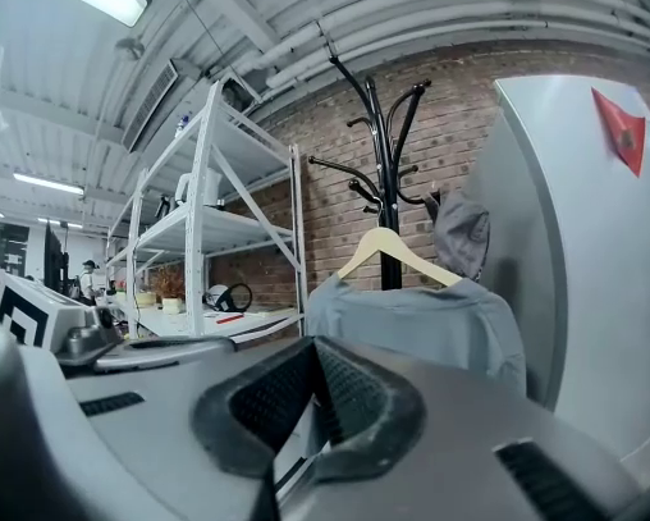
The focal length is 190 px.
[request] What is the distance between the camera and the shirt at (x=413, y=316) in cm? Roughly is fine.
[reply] about 32 cm
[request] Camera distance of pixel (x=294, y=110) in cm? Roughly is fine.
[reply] about 121 cm
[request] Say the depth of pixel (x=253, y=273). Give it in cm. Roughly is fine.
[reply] about 130 cm
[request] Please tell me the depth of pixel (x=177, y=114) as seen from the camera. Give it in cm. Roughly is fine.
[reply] about 113 cm
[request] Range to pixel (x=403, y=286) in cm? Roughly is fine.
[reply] about 88 cm
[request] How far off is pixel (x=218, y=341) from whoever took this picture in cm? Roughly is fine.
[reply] about 13 cm
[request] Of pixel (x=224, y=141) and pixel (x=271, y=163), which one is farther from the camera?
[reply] pixel (x=271, y=163)
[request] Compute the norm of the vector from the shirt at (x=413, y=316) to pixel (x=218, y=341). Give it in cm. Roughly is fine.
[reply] about 30 cm
